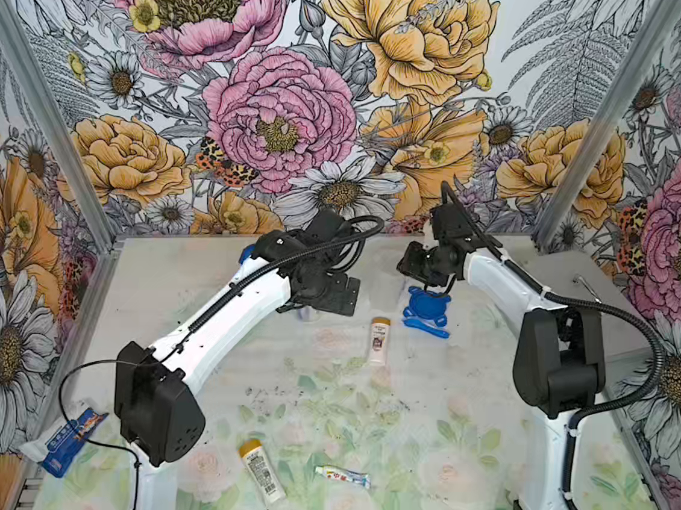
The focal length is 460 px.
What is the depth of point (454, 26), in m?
0.87
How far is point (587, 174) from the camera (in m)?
1.08
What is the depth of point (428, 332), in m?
1.04
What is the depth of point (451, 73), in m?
0.94
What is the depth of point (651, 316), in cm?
89.2
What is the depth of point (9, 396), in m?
0.88
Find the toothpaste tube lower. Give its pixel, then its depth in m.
(343, 474), 0.833 m
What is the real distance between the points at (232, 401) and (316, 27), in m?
0.75
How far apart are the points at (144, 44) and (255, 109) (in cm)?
24.5
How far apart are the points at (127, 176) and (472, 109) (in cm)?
82.0
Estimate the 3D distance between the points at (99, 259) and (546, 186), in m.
1.19
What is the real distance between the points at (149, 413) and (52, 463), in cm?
47.2
